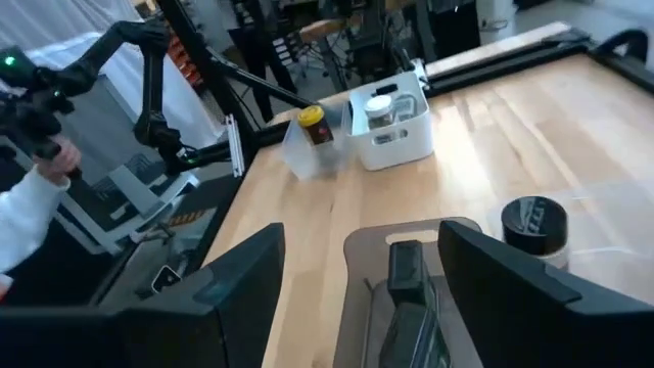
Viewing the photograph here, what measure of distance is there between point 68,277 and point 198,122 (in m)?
2.018

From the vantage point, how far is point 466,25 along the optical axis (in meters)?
2.475

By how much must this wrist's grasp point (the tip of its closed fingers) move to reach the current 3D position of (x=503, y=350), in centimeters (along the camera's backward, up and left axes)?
(3.7, -1.8, -2.9)

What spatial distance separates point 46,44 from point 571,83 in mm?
2996

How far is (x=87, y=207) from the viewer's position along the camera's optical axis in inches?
58.50

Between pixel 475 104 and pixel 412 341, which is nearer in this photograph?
pixel 412 341

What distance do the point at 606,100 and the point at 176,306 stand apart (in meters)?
0.660

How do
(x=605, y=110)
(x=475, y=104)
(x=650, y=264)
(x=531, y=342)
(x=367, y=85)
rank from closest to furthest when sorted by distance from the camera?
(x=531, y=342) < (x=650, y=264) < (x=605, y=110) < (x=475, y=104) < (x=367, y=85)

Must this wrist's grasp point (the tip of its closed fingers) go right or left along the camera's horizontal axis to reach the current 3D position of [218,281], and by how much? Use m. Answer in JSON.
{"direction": "left", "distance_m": 0.032}

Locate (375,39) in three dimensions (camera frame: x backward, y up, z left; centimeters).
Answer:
(-63.2, 28.0, -9.7)

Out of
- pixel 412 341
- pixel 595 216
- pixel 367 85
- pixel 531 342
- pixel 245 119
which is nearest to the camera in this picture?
pixel 531 342

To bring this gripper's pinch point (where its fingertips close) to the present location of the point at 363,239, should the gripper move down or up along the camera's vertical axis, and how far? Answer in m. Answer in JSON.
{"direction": "down", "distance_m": 0.042}

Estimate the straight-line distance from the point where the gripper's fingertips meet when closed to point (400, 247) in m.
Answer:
0.237

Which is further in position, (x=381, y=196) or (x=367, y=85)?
(x=367, y=85)

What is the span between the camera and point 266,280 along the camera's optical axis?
3.34 inches

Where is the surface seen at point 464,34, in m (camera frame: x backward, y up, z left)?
(-2.496, 1.149, -1.060)

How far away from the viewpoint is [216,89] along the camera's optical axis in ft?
2.472

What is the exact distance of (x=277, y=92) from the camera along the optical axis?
2.609 ft

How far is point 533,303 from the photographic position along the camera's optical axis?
2.51 inches

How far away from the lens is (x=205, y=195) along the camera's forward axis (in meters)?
0.838

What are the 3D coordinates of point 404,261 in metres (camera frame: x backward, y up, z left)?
(-0.314, -0.072, -0.075)

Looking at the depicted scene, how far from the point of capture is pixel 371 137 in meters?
0.528

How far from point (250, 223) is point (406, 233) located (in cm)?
35.9

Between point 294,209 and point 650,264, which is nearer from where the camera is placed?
point 650,264

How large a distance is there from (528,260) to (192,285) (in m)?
0.076

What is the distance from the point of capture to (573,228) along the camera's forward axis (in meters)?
0.363

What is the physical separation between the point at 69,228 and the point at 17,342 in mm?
1842
